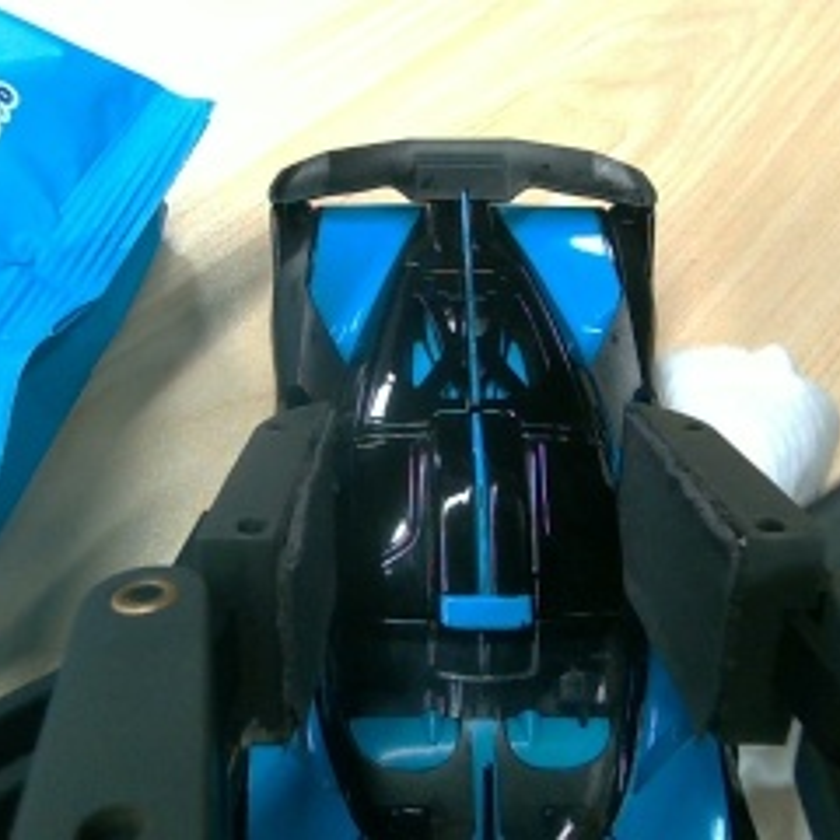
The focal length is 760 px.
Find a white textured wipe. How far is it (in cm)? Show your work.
Pixel: (733, 386)
Edges: (688, 351), (830, 454)
Size in the image = √((830 − 688)² + (454 − 351)²) = 175 px
Real size ≈ 2.4 cm
Depth = focal length × real size / size in the image = 760 × 2.4 / 175 = 10.4 cm
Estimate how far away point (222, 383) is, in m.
0.15
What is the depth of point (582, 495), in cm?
9.6
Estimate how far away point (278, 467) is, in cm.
7.9
